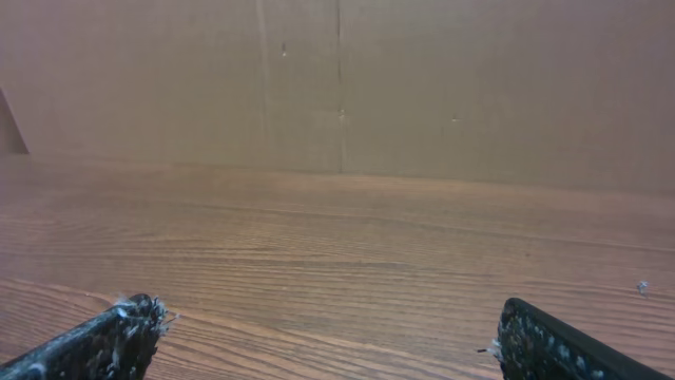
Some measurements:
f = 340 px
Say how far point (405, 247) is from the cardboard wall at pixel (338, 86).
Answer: 0.313 m
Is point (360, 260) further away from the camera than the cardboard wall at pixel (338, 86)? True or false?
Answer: false
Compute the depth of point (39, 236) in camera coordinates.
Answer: 0.495 m
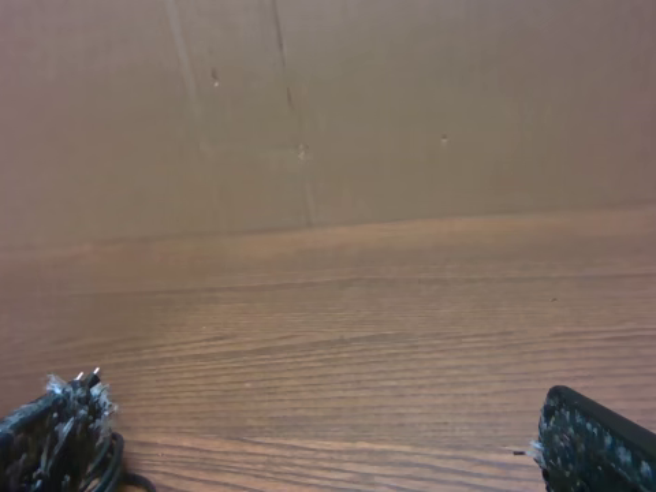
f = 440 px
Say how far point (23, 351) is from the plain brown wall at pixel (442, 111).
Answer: 0.560 m
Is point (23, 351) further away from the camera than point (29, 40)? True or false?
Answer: false
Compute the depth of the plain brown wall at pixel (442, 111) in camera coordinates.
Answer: 0.561 m
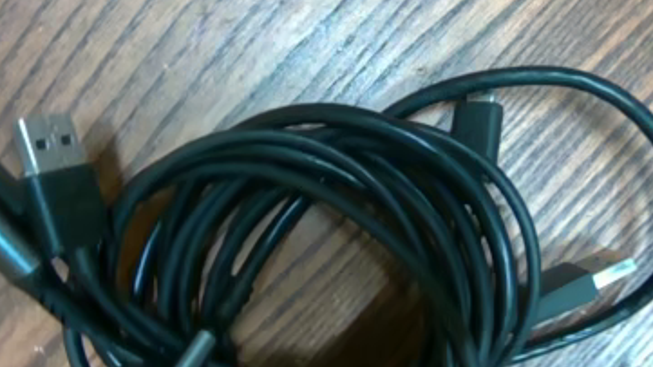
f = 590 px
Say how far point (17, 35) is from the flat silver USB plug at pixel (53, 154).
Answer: 0.051 m
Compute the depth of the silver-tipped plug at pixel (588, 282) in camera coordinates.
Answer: 0.144 m
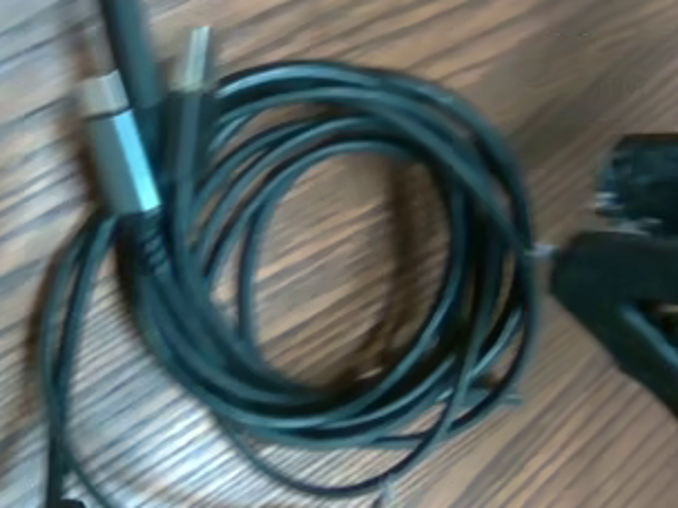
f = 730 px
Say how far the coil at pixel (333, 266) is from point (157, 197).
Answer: 0.066 m
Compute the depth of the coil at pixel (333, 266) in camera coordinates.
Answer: 0.203 m
